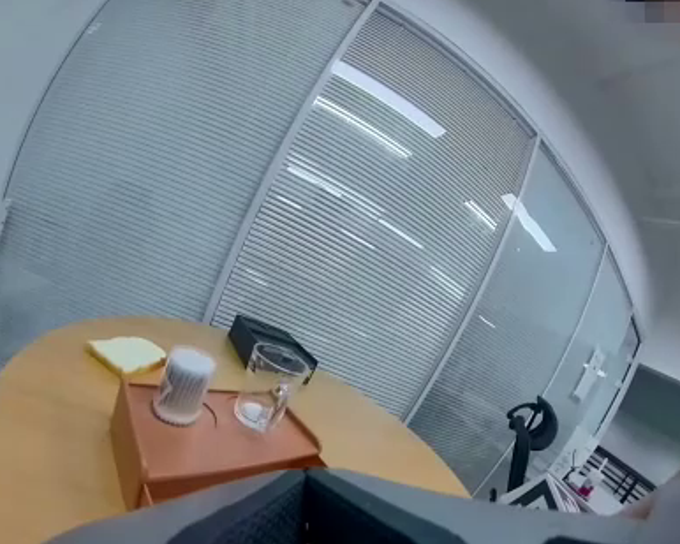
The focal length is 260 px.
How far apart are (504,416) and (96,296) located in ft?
7.644

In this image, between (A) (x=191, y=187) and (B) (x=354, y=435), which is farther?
(A) (x=191, y=187)

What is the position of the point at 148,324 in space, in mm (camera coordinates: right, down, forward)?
(-511, 124, 593)

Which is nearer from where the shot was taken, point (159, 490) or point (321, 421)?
point (159, 490)

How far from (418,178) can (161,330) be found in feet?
3.720

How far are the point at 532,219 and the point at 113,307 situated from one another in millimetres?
2088

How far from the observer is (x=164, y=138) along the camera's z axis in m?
0.851

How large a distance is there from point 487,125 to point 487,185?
0.321 m

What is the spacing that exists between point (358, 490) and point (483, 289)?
1.409 m

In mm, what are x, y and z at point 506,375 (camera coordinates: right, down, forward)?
(1029, 577, 1431)

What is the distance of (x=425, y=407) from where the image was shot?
1.261 m

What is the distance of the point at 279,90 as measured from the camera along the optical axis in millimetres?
973

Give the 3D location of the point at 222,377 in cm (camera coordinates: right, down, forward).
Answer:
(-26.0, 23.1, 52.0)

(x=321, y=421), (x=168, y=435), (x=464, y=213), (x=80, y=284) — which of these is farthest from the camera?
(x=464, y=213)

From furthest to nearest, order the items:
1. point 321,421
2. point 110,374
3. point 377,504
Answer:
point 321,421
point 110,374
point 377,504

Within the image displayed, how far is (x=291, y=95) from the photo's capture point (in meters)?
0.987

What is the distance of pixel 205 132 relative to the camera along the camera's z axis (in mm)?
898

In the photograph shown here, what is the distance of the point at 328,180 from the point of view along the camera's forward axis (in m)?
1.048

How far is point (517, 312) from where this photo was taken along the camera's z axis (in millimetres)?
1405

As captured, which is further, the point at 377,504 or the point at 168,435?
the point at 168,435

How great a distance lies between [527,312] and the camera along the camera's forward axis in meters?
1.437

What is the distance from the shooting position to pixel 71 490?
11.6 cm

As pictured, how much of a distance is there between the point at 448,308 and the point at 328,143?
2.956 feet
